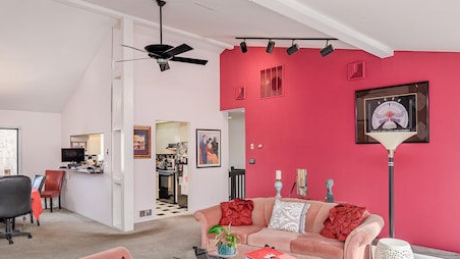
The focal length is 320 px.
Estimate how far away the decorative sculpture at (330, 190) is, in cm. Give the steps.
Edge pixels: (329, 178), (329, 202)
Real size ~ 34.1 cm
Size in the image = 202 - 178 = 24 px
Distance from the camera = focal length * real size / size in the image = 320 * 34.1 / 24 = 454.7 cm
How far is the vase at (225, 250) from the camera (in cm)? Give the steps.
Edge pixels: (216, 250), (236, 250)
Real size ~ 18.1 cm
Size in the image = 236 - 216 = 20 px
Distance from the camera = focal length * real size / size in the image = 320 * 18.1 / 20 = 289.6 cm
